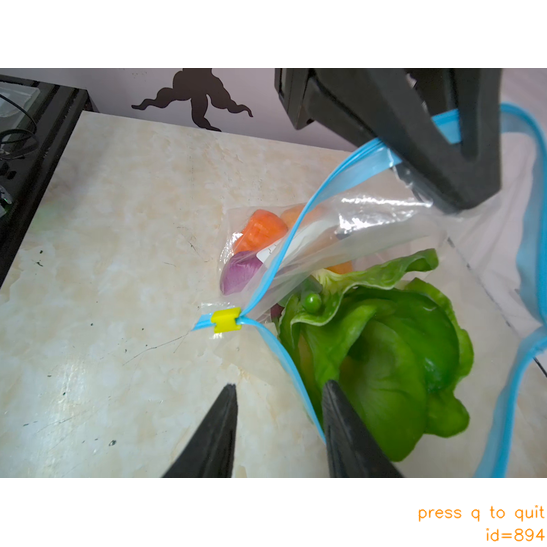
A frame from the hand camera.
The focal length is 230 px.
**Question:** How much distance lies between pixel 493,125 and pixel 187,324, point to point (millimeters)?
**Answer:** The straight-line distance between pixel 493,125 and pixel 187,324 is 276 mm.

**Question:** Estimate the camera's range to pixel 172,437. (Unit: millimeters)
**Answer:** The depth of pixel 172,437 is 211 mm.

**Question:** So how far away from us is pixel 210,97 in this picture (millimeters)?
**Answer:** The depth of pixel 210,97 is 491 mm.

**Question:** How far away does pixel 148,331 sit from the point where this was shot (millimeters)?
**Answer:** In camera coordinates, pixel 148,331 has a depth of 250 mm.

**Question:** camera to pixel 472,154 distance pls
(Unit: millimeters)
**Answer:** The camera sees pixel 472,154 at a depth of 82 mm.

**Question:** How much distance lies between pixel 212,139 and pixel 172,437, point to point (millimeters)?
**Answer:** The distance separating pixel 212,139 and pixel 172,437 is roughly 466 mm.

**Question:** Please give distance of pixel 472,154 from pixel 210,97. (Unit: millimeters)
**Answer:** Measured in 3D, the distance from pixel 472,154 to pixel 210,97 is 560 mm.

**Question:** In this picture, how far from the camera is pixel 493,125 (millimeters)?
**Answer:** Pixel 493,125 appears at a camera distance of 79 mm.

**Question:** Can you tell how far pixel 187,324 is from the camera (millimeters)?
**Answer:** The camera sees pixel 187,324 at a depth of 264 mm.

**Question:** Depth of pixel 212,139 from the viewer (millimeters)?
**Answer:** The range from the camera to pixel 212,139 is 461 mm.

